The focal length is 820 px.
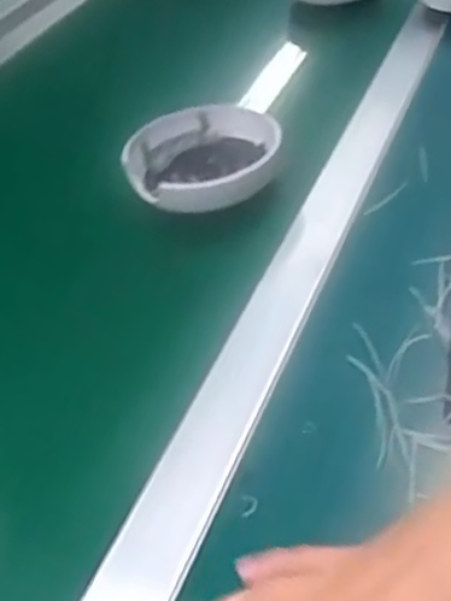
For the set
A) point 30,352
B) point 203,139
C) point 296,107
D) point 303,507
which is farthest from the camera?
point 30,352

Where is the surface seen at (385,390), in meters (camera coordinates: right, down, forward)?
(0.088, 0.050, 0.453)

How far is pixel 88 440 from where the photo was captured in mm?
1116

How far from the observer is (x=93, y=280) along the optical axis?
1.055m

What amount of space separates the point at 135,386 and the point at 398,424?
2.328 ft

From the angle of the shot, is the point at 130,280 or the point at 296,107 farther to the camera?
the point at 130,280

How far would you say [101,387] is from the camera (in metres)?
1.097

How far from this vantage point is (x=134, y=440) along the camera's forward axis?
112.9 cm

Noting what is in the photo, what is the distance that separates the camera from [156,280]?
1074 mm

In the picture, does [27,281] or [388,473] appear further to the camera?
[27,281]

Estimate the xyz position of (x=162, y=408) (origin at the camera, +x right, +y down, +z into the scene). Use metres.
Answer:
(-0.084, 0.145, 1.133)

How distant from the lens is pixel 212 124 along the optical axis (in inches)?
25.63

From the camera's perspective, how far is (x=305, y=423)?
45.0cm

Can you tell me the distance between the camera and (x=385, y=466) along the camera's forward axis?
1.361ft

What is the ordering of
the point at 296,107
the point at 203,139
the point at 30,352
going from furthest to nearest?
the point at 30,352 → the point at 296,107 → the point at 203,139

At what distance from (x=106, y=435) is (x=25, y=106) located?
438 mm

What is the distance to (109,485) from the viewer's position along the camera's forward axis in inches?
45.17

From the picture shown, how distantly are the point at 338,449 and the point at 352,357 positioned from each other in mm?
67

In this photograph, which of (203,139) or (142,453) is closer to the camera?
(203,139)

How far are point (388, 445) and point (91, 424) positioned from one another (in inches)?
28.95

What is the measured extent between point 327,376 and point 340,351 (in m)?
0.020

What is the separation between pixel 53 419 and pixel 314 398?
2.267ft

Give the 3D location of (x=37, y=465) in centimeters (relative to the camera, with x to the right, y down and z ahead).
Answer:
(-24.1, 21.2, 111.0)
